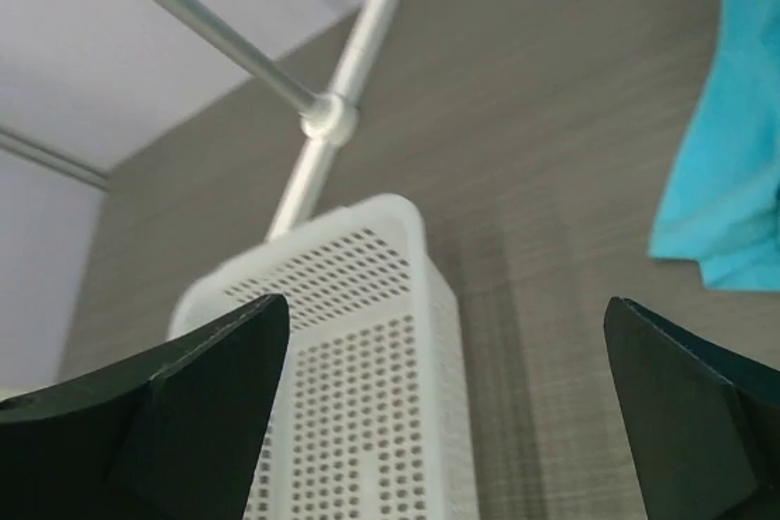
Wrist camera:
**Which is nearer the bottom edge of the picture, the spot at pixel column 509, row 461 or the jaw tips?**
The spot at pixel column 509, row 461 is nearer the bottom of the picture than the jaw tips.

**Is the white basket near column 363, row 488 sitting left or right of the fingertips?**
From what I can see, left.

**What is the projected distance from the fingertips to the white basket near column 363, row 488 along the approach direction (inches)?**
About 1.8 inches.

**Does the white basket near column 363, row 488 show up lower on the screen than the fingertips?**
Yes.

